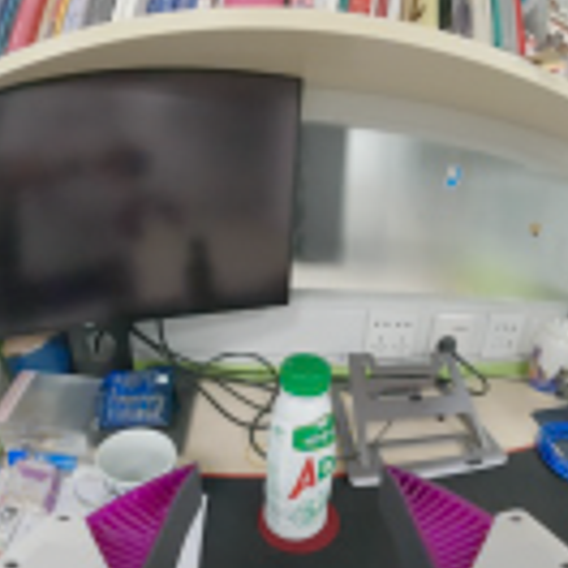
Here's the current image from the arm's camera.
Prompt: distance camera the bench at (230, 445)
Give it in inches. Answer in JSON.
Response: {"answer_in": 18}

Prompt: Give me the depth of the green cap at (303, 380). Give it in inches. Answer in JSON.
Response: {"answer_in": 11}

Prompt: Estimate depth: the blue basket at (131, 398). Give it in inches. Answer in JSON.
Response: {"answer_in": 19}

Prompt: Is it more than 20in from the camera to the bottle at (303, 453)? Answer in JSON.
Response: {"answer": false}

